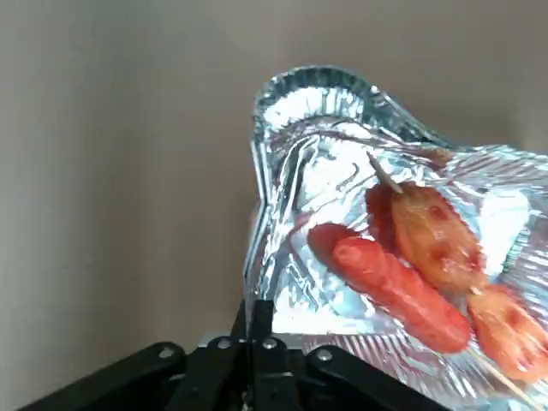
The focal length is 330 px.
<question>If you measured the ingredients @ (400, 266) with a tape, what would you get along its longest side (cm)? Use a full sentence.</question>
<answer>Lengthwise, the ingredients @ (400, 266) comes in at around 7.9 cm.</answer>
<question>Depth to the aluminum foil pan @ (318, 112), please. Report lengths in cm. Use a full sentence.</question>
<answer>In camera coordinates, the aluminum foil pan @ (318, 112) has a depth of 16.6 cm.</answer>
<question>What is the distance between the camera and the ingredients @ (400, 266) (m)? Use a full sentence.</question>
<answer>The ingredients @ (400, 266) has a depth from the camera of 0.160 m.</answer>
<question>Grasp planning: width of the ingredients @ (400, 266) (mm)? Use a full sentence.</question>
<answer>The ingredients @ (400, 266) is approximately 24 mm in width.</answer>
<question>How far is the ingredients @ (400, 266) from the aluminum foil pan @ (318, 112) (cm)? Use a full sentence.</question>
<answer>From the ingredients @ (400, 266) to the aluminum foil pan @ (318, 112) it is 8.6 cm.</answer>
